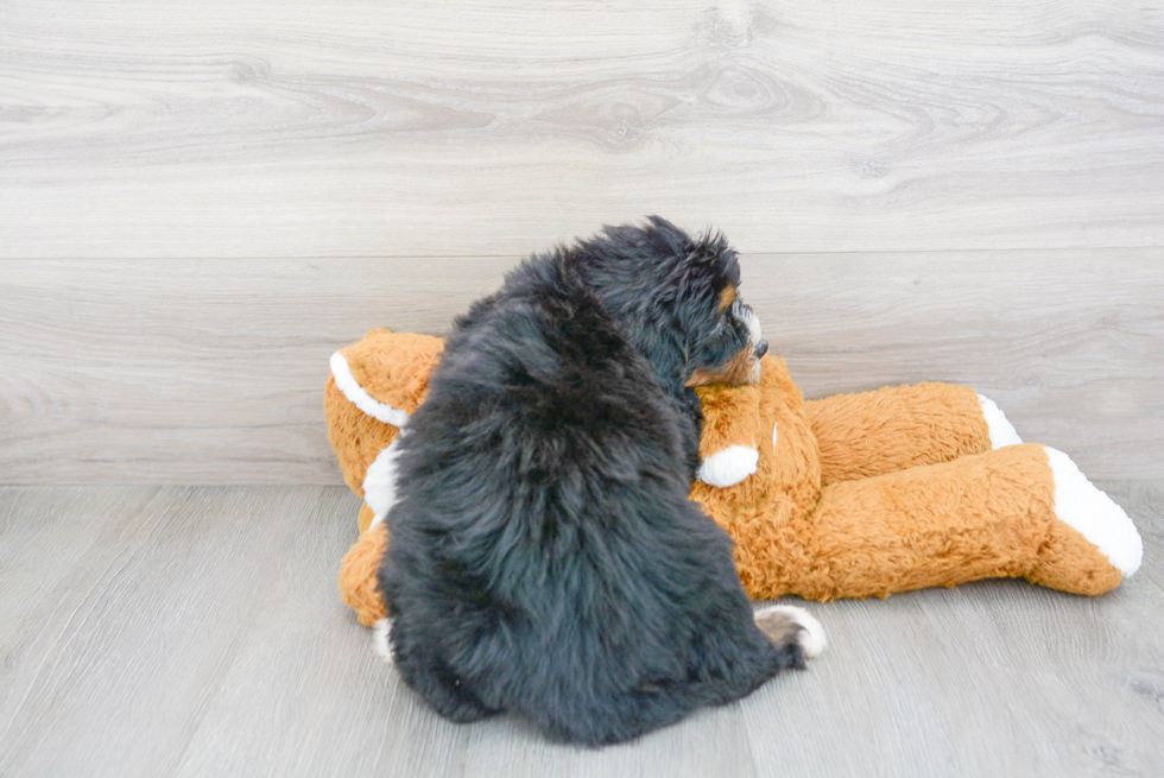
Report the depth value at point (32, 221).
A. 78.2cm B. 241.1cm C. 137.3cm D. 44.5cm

A. 78.2cm

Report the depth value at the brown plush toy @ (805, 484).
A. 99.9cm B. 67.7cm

B. 67.7cm

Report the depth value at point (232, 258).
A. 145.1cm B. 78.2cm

B. 78.2cm

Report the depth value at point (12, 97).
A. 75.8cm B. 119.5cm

A. 75.8cm

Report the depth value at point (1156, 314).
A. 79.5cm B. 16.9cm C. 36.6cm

A. 79.5cm

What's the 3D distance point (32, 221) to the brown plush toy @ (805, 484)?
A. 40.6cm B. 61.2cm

B. 61.2cm

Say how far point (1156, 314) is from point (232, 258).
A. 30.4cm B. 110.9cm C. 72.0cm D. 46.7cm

C. 72.0cm

